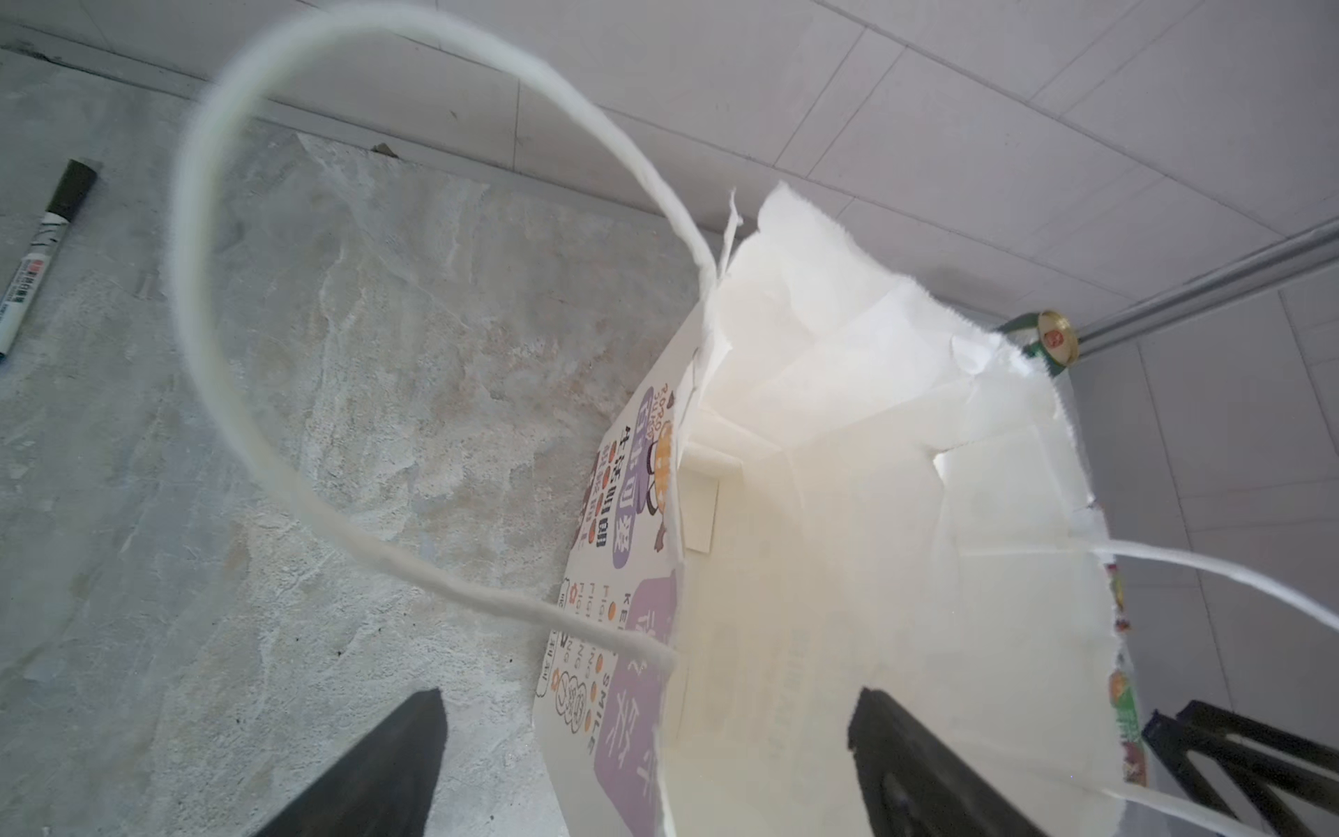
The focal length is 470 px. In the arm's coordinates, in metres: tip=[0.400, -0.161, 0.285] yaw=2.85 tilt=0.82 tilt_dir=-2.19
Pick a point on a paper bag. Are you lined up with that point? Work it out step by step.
Paper bag: at (820, 463)
Where the gripper would land if lowered vertically: (521, 628)
Offset right in the image ≈ 0.151 m
Offset up in the image ≈ 0.089 m
Image right, in the arm's axes = (cos(yaw), sin(yaw)) = (cos(2.85), sin(2.85)) = (-0.958, 0.287)
Image up, in the arm's axes = (-sin(yaw), cos(yaw)) = (-0.287, -0.958)
Move = offset right × image right + offset up × image up = 0.151 × (-0.958, 0.287) + 0.089 × (-0.287, -0.958) = (-0.170, -0.042) m
Target = tip + move = (0.400, -0.161) + (-0.170, -0.042) = (0.230, -0.203) m
Length of the move = √((-0.170)² + (-0.042)²) = 0.175 m
Lined up (within 0.02 m)? 0.175 ≥ 0.02, so no
